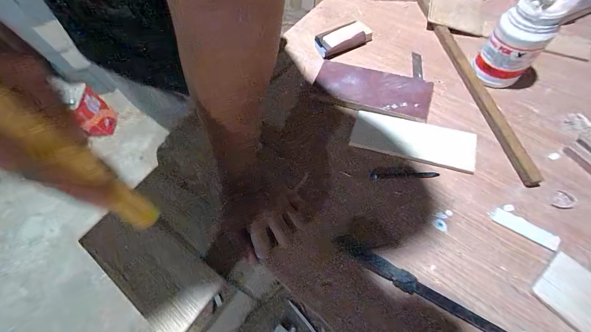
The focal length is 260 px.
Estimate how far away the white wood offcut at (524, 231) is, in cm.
35.5
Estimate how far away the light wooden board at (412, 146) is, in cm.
42.8
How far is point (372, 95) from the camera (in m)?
0.47
